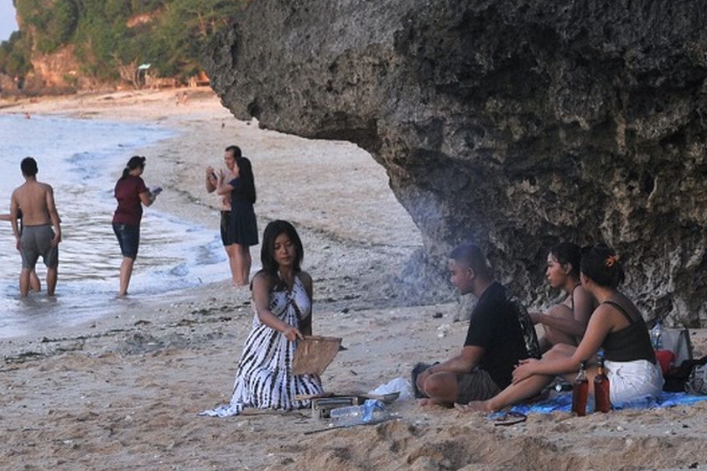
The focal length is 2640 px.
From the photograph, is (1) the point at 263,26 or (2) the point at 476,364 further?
(1) the point at 263,26

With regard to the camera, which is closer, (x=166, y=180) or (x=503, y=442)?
(x=503, y=442)

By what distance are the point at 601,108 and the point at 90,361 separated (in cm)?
445

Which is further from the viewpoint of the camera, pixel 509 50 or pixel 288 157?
pixel 288 157

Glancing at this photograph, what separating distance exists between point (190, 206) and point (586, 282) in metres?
33.8

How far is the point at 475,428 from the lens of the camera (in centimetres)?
1179

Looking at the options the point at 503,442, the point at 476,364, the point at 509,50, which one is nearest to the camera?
the point at 503,442

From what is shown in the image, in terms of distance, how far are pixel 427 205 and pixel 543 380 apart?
6.81 metres

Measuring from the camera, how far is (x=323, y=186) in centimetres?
4806

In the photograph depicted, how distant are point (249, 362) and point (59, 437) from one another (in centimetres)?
145

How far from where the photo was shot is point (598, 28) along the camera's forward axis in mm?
15243

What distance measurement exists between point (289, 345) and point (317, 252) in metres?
16.7

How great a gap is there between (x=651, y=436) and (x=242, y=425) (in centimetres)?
341

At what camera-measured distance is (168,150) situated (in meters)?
75.3

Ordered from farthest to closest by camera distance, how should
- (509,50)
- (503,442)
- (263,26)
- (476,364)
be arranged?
1. (263,26)
2. (509,50)
3. (476,364)
4. (503,442)

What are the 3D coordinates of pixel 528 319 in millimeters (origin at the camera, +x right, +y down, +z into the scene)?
(921, 443, 13850)

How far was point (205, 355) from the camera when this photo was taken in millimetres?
18409

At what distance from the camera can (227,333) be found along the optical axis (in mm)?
20440

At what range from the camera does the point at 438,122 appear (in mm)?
17692

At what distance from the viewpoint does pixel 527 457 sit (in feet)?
34.1

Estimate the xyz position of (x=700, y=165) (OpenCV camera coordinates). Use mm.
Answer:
(2093, -422, 15878)

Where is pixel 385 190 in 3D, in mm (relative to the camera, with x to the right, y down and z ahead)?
(534, -752, 44210)

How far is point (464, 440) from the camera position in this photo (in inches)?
433
